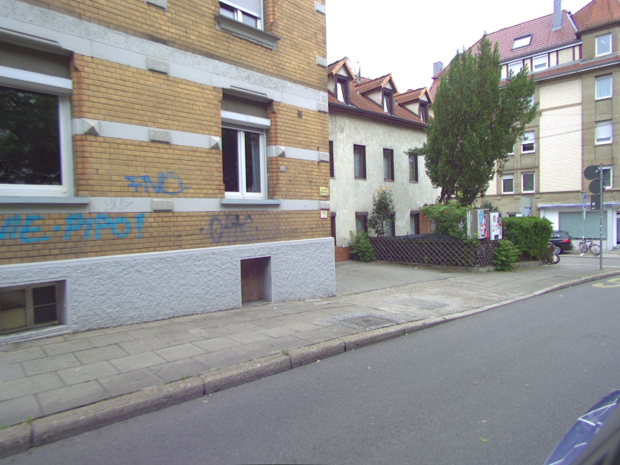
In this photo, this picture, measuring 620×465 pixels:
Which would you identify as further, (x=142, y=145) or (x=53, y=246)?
(x=142, y=145)

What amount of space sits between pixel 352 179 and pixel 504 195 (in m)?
22.2

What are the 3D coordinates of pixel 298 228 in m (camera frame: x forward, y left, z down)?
(8.28, 0.25, -0.08)

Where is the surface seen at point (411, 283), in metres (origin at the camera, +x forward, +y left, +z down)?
(10.95, -2.80, 1.36)

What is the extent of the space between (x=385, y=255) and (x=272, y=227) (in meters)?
10.0

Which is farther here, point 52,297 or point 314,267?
point 314,267

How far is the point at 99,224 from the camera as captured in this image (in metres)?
5.41

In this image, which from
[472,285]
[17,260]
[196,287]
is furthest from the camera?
[472,285]

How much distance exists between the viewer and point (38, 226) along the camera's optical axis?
4.84 metres

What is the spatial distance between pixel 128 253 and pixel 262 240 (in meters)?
2.64

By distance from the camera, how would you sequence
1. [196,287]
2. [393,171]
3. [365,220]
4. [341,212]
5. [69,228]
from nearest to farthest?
[69,228]
[196,287]
[341,212]
[365,220]
[393,171]

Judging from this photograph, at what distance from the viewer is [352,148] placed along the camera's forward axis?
697 inches

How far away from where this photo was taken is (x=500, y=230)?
15.3 m

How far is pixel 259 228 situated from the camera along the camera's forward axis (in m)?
7.46

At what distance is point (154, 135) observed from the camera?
234 inches

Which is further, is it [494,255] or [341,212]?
[341,212]

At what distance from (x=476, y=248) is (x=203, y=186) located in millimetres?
11027

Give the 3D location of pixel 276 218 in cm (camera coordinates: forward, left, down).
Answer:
(782, 68, -28)

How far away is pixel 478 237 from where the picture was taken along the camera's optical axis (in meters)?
14.2

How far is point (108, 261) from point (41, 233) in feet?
3.03

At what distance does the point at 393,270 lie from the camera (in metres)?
14.2

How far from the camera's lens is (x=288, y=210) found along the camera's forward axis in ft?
26.5

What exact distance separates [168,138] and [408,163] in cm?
1649
